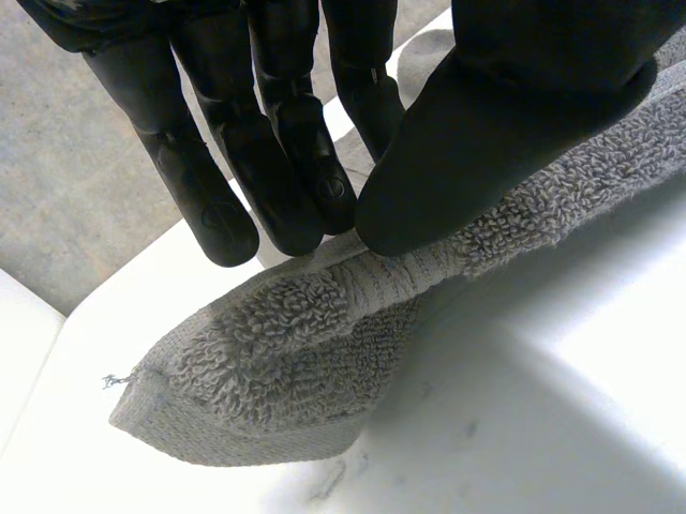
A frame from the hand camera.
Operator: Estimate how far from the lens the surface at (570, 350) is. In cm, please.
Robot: 13.3 cm
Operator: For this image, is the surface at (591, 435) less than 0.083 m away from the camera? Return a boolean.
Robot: false
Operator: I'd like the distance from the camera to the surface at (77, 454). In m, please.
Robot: 0.287 m
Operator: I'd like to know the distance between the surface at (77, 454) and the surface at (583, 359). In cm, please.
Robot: 31.9 cm
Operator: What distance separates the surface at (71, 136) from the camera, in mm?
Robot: 562 mm
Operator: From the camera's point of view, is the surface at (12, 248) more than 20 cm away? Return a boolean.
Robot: true
